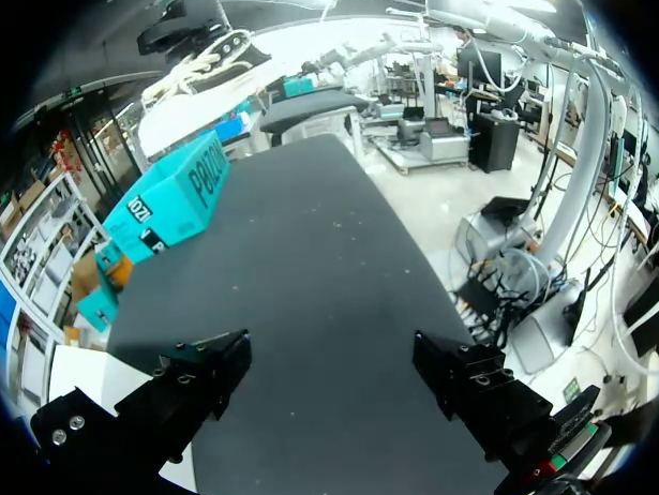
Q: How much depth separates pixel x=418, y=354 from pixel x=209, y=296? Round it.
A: Around 0.24 meters
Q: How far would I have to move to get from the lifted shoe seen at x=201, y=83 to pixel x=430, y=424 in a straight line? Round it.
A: Around 0.44 meters
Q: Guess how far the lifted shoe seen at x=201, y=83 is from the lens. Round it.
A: Around 0.17 meters
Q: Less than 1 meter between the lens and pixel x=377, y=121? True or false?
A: False
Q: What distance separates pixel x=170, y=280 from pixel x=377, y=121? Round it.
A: Around 3.30 meters
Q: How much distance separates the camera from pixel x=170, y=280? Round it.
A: Around 0.38 meters
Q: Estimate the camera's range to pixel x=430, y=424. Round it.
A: Around 0.16 meters
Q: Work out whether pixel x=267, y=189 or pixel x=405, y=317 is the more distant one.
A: Pixel x=267, y=189
